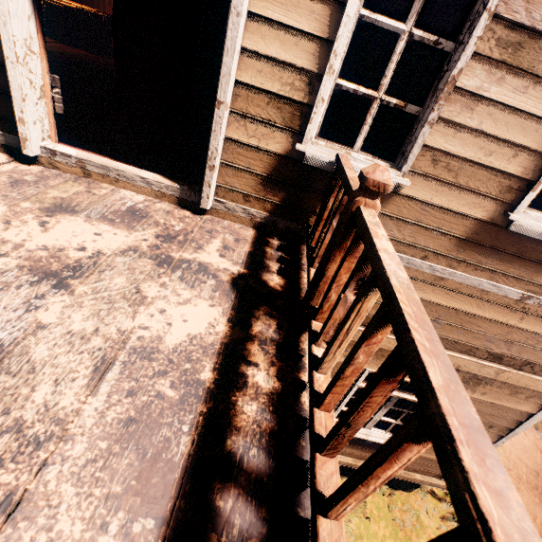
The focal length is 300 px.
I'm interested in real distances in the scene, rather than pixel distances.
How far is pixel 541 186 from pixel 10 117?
4.66m

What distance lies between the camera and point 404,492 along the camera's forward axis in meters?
6.20

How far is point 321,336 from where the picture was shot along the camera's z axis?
1634 millimetres

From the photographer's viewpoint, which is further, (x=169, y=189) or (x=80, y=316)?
(x=169, y=189)

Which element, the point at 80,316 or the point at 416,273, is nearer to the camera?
the point at 80,316

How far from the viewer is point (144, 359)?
1.56 metres

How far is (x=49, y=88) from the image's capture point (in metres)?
2.74

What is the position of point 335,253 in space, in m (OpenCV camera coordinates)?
(0.38, -0.10, 1.75)

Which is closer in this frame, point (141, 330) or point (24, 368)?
point (24, 368)

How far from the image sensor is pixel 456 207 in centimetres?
279

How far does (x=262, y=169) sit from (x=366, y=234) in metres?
1.69

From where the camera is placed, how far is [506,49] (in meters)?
2.17

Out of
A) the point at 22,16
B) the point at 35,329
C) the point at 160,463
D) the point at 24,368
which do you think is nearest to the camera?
the point at 160,463

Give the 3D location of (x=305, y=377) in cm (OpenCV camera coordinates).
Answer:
(20, 63, 177)

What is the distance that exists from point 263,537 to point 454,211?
2.88m

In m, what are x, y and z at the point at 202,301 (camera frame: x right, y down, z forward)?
(-0.46, 0.21, 2.03)

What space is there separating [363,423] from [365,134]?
7.66 feet

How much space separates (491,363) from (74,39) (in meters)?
12.4

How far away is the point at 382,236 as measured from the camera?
52.1 inches

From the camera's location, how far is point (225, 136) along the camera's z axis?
264cm

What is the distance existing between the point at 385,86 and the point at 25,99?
293cm

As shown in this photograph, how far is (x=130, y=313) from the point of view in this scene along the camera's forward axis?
1780 millimetres

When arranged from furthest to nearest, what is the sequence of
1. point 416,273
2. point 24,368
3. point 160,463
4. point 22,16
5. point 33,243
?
point 416,273 > point 22,16 > point 33,243 > point 24,368 > point 160,463
